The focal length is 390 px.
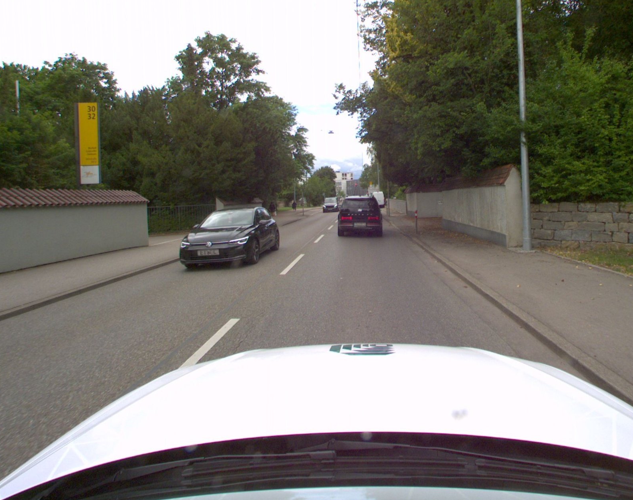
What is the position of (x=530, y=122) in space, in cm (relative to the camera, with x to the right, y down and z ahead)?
(496, -288, 817)

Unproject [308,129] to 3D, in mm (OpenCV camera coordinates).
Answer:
(-1102, -18785, 59508)

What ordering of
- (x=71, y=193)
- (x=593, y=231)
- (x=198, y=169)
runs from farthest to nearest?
(x=198, y=169), (x=71, y=193), (x=593, y=231)

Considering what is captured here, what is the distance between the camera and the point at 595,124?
788 cm

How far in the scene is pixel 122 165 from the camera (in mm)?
23345

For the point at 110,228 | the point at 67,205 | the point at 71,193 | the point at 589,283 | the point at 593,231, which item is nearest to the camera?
the point at 589,283

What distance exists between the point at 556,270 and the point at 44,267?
1224cm

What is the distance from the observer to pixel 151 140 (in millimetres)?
24431

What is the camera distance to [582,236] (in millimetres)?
8639

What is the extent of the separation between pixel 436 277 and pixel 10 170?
36.6 feet

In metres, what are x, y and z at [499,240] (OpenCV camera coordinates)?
(5.16, -0.25, 10.38)

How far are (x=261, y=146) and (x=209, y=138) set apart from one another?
4189 mm

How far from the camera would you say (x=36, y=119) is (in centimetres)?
1165

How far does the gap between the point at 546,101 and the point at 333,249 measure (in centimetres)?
721

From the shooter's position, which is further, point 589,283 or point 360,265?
point 360,265

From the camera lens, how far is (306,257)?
34.4ft

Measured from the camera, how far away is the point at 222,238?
10152 millimetres

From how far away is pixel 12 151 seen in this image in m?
11.1

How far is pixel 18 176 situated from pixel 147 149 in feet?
39.7

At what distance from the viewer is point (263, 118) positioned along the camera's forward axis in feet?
90.8

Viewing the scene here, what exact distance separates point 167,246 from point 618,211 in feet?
49.2

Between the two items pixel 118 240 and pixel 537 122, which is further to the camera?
pixel 118 240

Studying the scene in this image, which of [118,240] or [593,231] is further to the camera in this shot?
[118,240]
